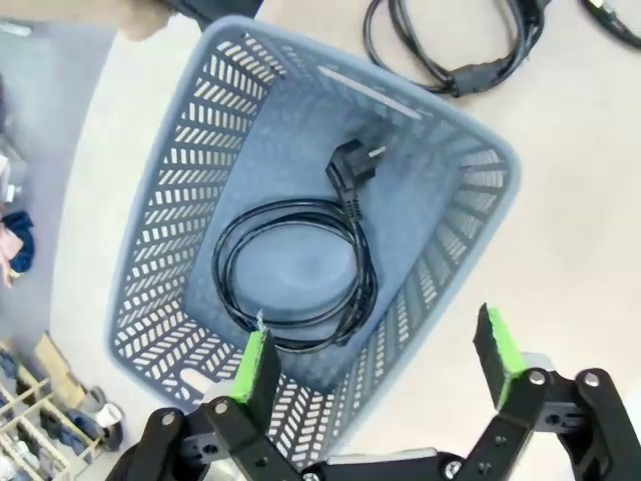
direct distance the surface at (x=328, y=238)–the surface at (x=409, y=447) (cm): 26.9
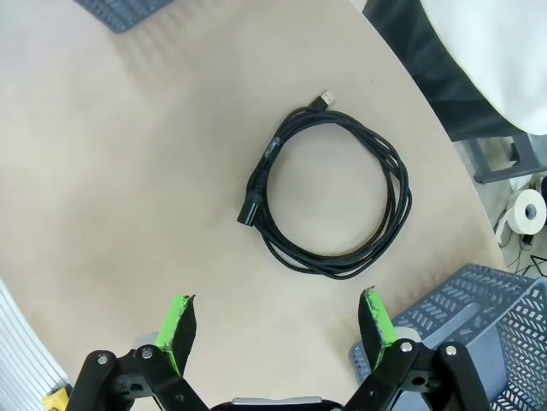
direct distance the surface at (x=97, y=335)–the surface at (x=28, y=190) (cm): 20.4
